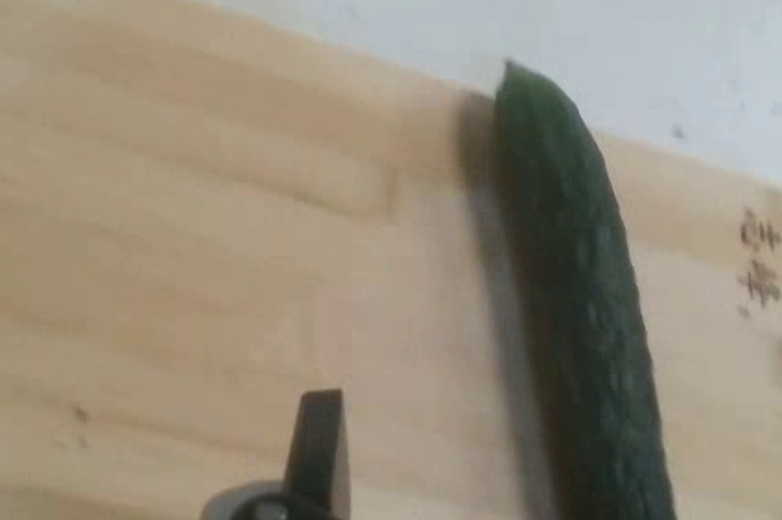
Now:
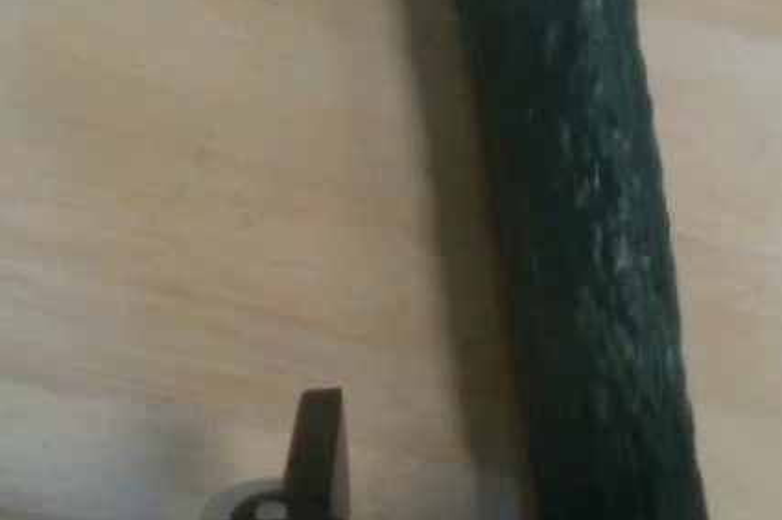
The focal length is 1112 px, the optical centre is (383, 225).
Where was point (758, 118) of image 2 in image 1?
[696, 307]
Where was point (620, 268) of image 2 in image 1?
[628, 388]
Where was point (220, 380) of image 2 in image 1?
[377, 462]
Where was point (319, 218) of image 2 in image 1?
[432, 361]
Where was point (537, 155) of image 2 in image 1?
[573, 322]
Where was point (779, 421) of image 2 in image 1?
[720, 503]
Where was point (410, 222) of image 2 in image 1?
[487, 366]
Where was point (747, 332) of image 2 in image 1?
[697, 444]
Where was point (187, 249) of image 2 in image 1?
[354, 379]
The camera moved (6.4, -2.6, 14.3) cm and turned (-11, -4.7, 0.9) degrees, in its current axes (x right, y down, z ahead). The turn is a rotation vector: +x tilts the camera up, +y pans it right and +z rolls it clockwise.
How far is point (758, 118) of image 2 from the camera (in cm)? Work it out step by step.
In image 1: (696, 307)
Lens distortion: small
Without the rotation = (696, 307) rotated by (11, 4.7, -0.9) degrees = (799, 86)
Disparity in x = 799 − 758 = 41 px
Pixels from centre = 799 − 383 = 416 px
Depth = (focal length × move right − pixels from centre × move ahead) ÷ disparity = (1112 × 6.4 − 416 × 14.3) ÷ 41 = (7116.8 − 5948.8) ÷ 41 = 1168 ÷ 41 = 28.5 cm
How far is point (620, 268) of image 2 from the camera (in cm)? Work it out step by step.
In image 1: (628, 388)
Lens distortion: small
Without the rotation = (628, 388) rotated by (11, 4.7, -0.9) degrees = (724, 170)
Disparity in x = 724 − 620 = 104 px
Pixels from centre = 724 − 383 = 341 px
Depth = (focal length × move right − pixels from centre × move ahead) ÷ disparity = (1112 × 6.4 − 341 × 14.3) ÷ 104 = (7116.8 − 4876.3) ÷ 104 = 2240.5 ÷ 104 = 21.5 cm
